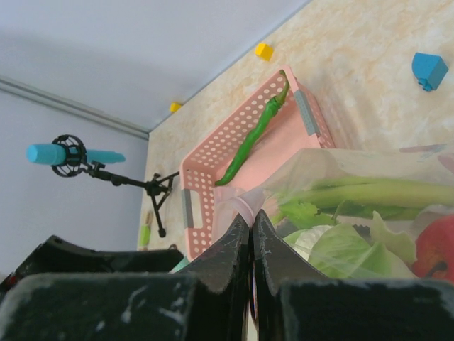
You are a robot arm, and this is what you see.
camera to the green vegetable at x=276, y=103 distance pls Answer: 487 millimetres
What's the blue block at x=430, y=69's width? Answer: 40 millimetres
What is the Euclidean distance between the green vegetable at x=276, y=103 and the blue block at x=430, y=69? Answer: 218 millimetres
